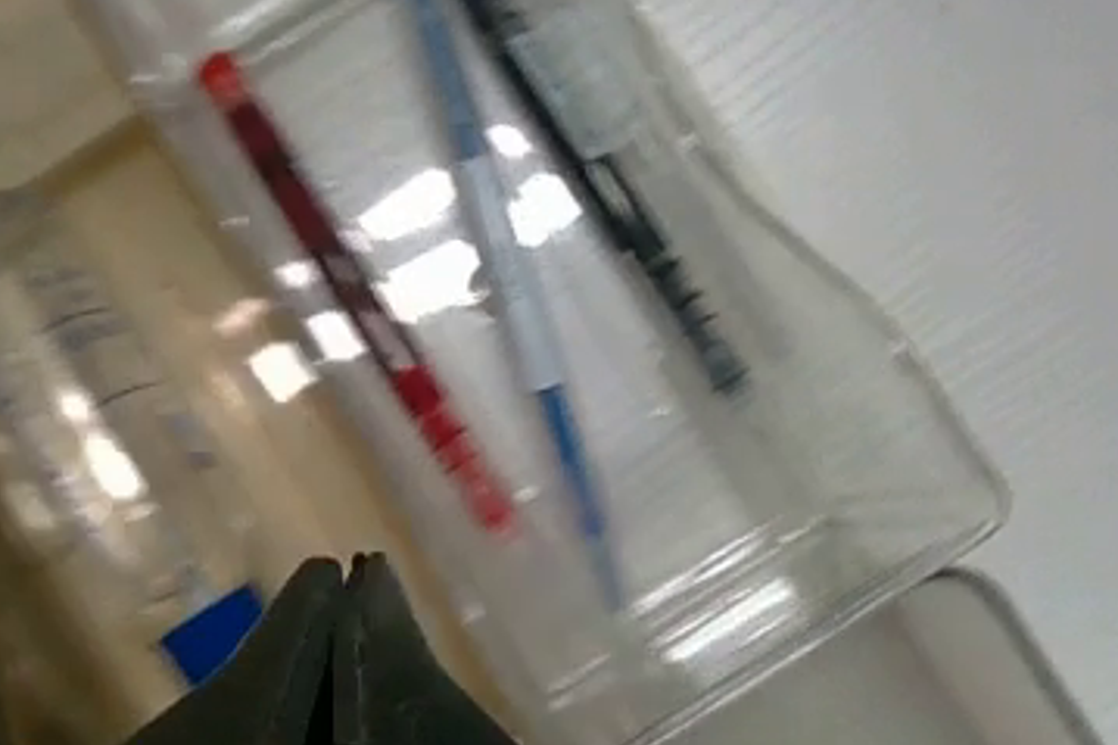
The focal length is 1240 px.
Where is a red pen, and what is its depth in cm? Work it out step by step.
Pixel: (390, 344)
Edges: (208, 61), (507, 528)
Apparent size = √((507 - 208)² + (528 - 61)²) = 555 px
True size ≈ 11.7 cm
Depth = focal length × true size / apparent size = 1240 × 11.7 / 555 = 26.1 cm
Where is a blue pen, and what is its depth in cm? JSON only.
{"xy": [515, 282], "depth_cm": 25.7}
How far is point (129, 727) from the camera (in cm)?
25.0
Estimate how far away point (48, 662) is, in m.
0.235
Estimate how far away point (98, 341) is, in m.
0.243
